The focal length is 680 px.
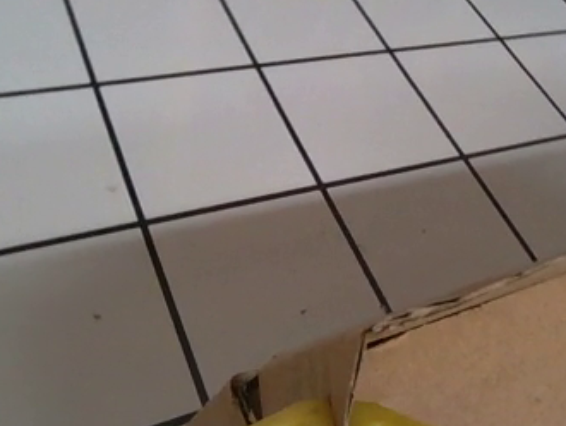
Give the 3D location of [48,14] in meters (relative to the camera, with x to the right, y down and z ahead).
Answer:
(-0.142, -0.121, 0.416)

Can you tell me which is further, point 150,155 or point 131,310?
point 150,155

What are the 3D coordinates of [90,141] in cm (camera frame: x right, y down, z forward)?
(-10.1, -3.8, 36.2)

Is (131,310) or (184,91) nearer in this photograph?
(131,310)

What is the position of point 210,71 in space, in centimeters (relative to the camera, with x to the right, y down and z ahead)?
(-4.4, -8.6, 41.4)

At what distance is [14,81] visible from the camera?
0.378 meters

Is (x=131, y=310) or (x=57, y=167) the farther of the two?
(x=57, y=167)

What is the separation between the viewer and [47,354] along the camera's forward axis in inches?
11.39

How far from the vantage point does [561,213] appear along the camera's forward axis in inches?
15.74

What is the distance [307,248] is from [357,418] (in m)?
0.263

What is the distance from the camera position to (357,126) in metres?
0.410

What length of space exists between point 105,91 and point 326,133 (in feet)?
0.421

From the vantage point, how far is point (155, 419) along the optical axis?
281 millimetres

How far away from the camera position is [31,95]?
14.73 inches

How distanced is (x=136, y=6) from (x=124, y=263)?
19.5 cm

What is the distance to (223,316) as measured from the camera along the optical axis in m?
0.315

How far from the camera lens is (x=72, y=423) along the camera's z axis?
0.274 metres

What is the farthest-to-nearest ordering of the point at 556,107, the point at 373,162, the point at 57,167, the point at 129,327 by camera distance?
the point at 556,107 > the point at 373,162 > the point at 57,167 > the point at 129,327

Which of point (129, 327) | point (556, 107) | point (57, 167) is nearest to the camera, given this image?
point (129, 327)

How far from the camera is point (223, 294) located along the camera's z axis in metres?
0.323

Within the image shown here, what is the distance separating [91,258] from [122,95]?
11.0 cm

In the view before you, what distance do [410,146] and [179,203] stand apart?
0.485 feet

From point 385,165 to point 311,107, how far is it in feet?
0.192
